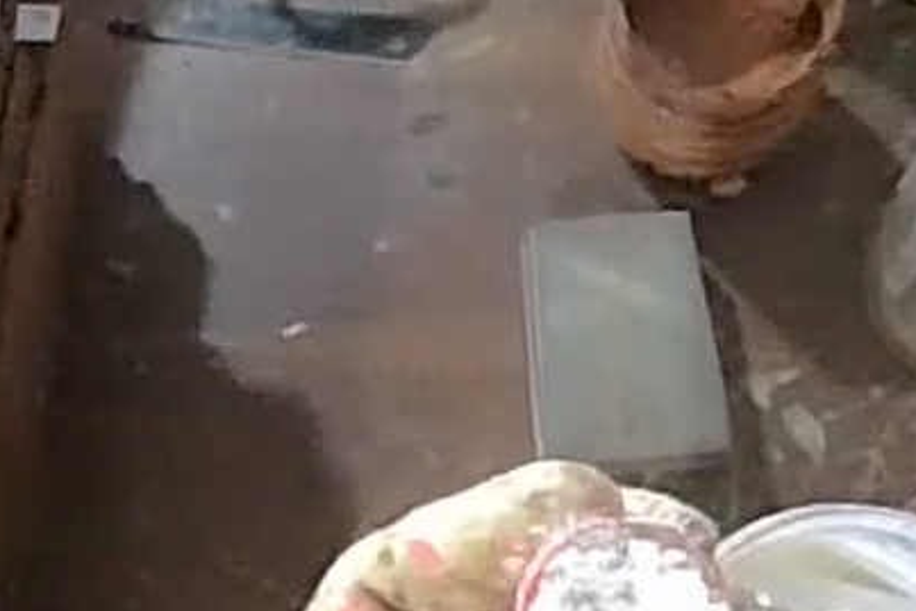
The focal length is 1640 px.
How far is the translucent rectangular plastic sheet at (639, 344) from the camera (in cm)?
46.9
